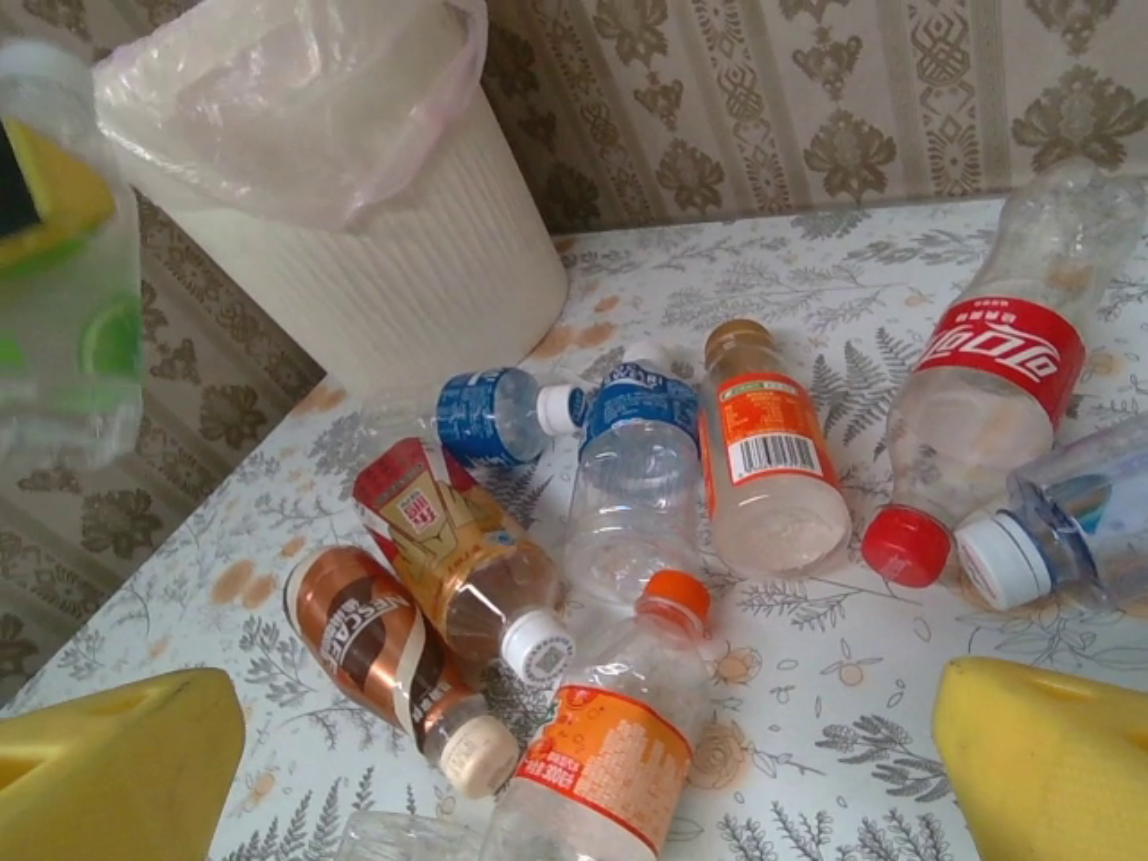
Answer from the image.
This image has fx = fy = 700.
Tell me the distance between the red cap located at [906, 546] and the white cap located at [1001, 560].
3.1 cm
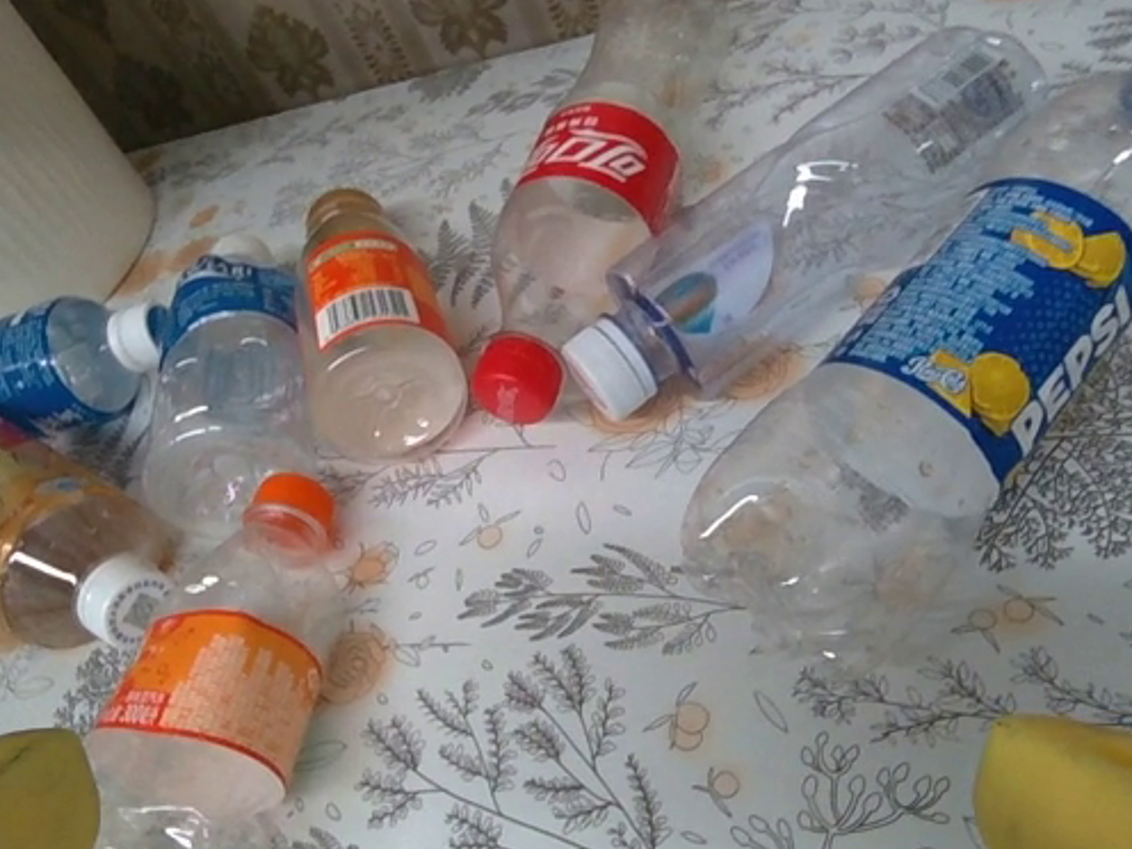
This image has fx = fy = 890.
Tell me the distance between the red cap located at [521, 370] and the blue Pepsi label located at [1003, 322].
14.5 cm
